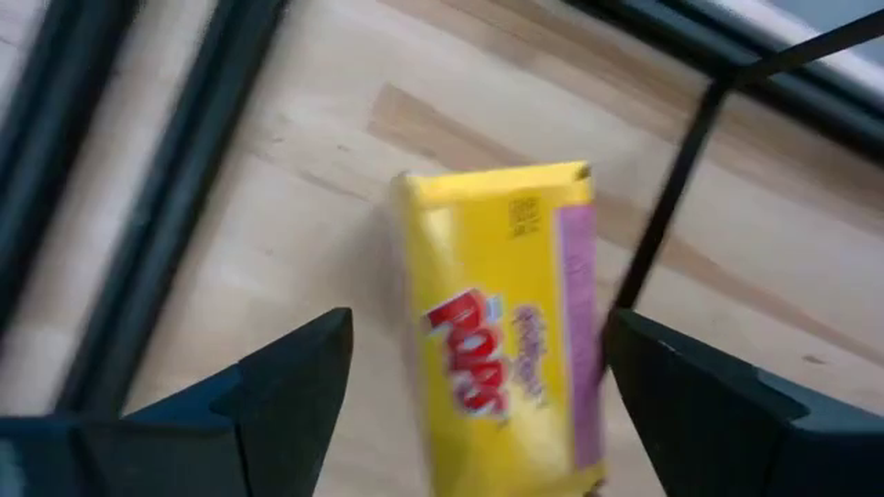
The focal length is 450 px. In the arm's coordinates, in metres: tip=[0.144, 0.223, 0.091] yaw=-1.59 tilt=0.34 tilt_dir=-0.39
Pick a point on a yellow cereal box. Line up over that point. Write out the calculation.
Yellow cereal box: pixel (499, 229)
Going straight down, the gripper lands at: (486, 330)
Offset right in the image ≈ -0.001 m
Offset up in the image ≈ 0.024 m
Image right, in the arm's axes = (cos(yaw), sin(yaw)) = (cos(-1.59), sin(-1.59)) = (-0.019, -1.000)
Image up, in the arm's axes = (-sin(yaw), cos(yaw)) = (1.000, -0.019)
Move = offset right × image right + offset up × image up = -0.001 × (-0.019, -1.000) + 0.024 × (1.000, -0.019) = (0.024, 0.001) m
Target = tip + move = (0.144, 0.223) + (0.024, 0.001) = (0.168, 0.224) m
Distance to move = √(0.024² + 0.001²) = 0.024 m
Already lined up (within 0.02 m)? 0.024 ≥ 0.02, so no
